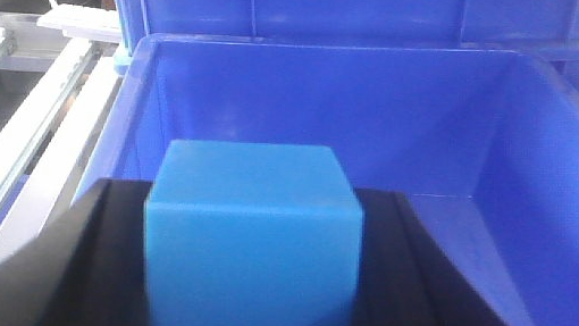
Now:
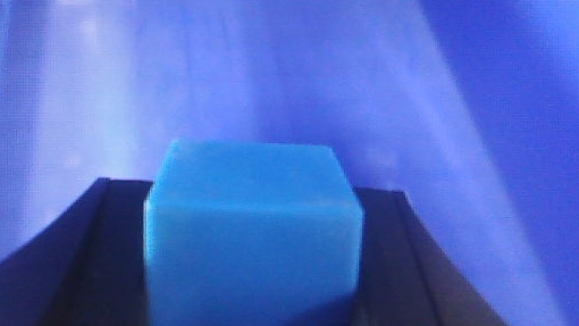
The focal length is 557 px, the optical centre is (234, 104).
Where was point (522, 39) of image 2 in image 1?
[555, 242]
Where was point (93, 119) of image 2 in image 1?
hidden
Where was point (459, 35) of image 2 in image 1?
[511, 240]
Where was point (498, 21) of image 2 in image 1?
[538, 228]
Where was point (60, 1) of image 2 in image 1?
hidden
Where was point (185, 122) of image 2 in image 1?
hidden
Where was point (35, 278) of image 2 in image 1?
on the gripper
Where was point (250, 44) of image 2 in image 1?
hidden
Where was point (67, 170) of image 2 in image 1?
hidden
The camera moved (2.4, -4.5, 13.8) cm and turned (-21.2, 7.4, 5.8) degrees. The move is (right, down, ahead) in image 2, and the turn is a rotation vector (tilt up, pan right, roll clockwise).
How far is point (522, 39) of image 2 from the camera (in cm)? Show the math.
Same point in image 1: (555, 242)
Lens distortion: small
With the camera's turn undone = (555, 242) rotated by (21.2, -7.4, -5.8) degrees = (463, 4)
Disparity in x = 463 - 522 = -59 px
Pixels from centre = 463 - 234 = 229 px
Depth = (focal length * move right - pixels from centre * move ahead) / disparity = (557 * 2.4 - 229 * 13.8) / (-59) = (1336.8 - 3160.2) / (-59) = -1823.4 / (-59) = 30.9 cm
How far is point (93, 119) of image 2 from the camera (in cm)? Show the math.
Same point in image 1: hidden, so can't triangulate
Estimated depth ~ 35.7 cm
